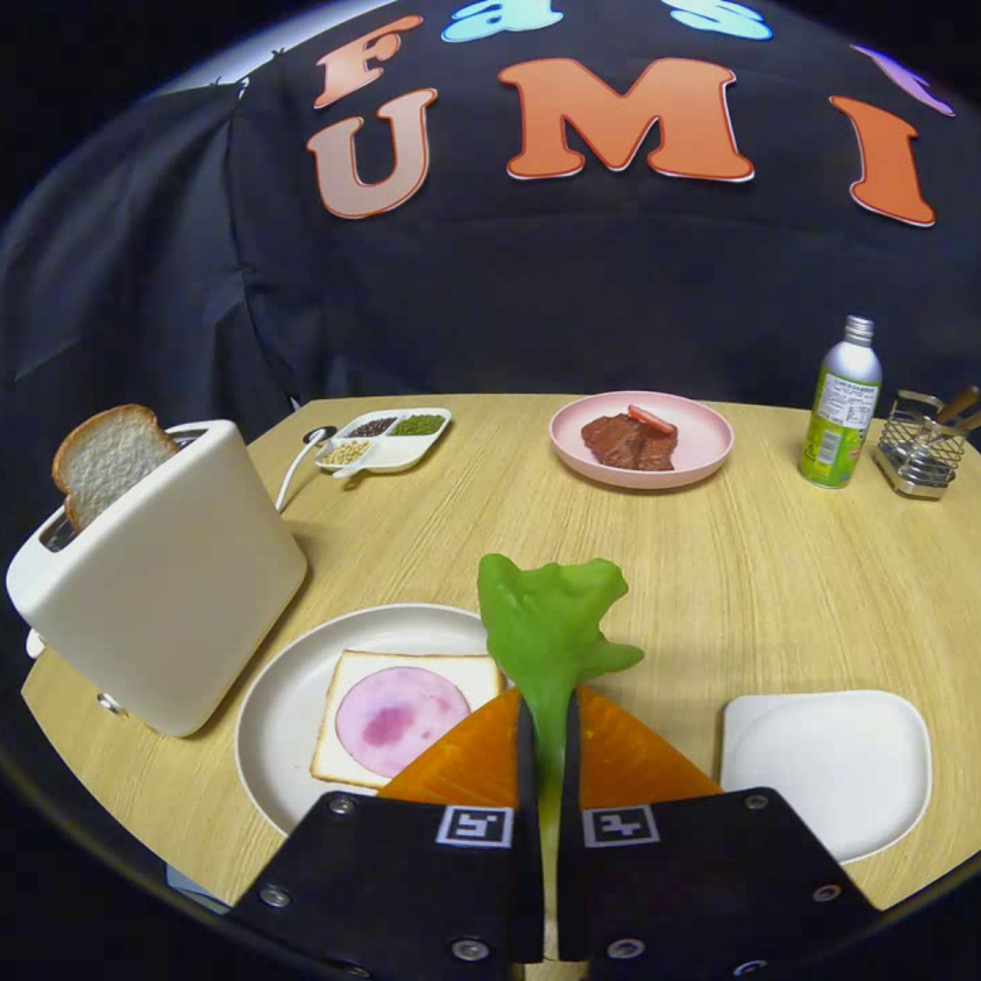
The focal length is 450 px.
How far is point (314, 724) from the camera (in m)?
0.205
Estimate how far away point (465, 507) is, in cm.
42.1
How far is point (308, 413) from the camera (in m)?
0.684
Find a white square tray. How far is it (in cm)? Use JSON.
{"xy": [829, 763], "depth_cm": 16.9}
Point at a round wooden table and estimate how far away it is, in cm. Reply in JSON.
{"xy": [758, 586], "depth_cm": 30.4}
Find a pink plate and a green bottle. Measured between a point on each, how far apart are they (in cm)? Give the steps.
Pink plate: pixel (703, 442), depth: about 48.4 cm
Green bottle: pixel (841, 405), depth: about 34.2 cm
Difference across the image: about 9.8 cm
Depth difference = 48.4 - 34.2 = 14.2 cm
Distance = sqrt(difference across the image^2 + depth difference^2) = sqrt(9.8^2 + 14.2^2) = 17.3 cm
